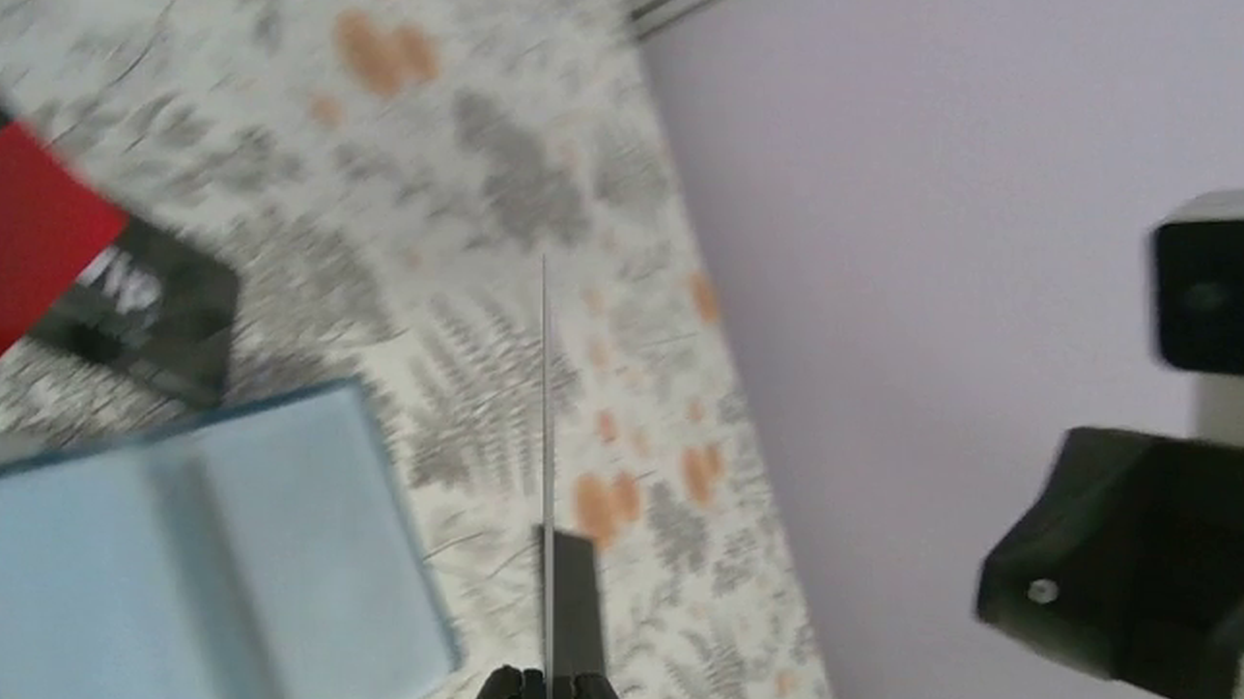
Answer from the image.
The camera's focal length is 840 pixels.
Between the black Vip card at (141, 317) and the image centre, which has the larger pixel x-coordinate, the centre or the object?

the centre

Which side, right or left, should the arm veer to deliberately nudge the card holder at (118, 622)?

left

Is it true that the card holder at (118, 622) is anywhere but the right half of the image?

yes

